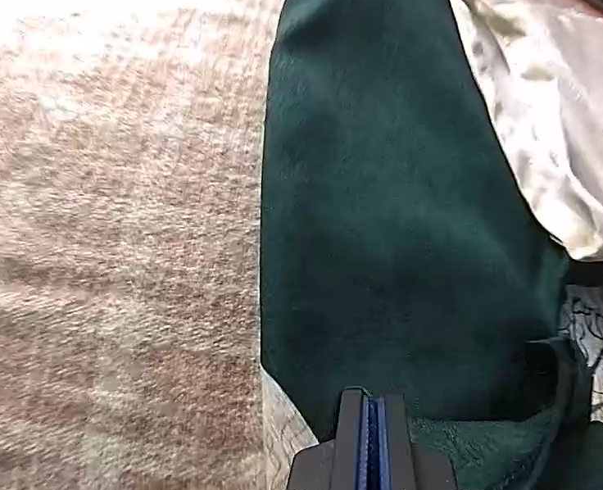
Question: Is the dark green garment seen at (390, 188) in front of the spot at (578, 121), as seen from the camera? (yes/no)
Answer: yes

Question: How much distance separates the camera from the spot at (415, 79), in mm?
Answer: Somewhere near 224 mm.

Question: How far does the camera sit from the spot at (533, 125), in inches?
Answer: The depth is 9.4 in.

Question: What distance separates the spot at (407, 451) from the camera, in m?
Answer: 0.090 m or so.

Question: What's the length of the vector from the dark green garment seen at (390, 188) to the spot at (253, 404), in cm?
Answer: About 9.7 cm apart.

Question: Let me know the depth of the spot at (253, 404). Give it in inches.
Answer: Depth: 6.0 in.

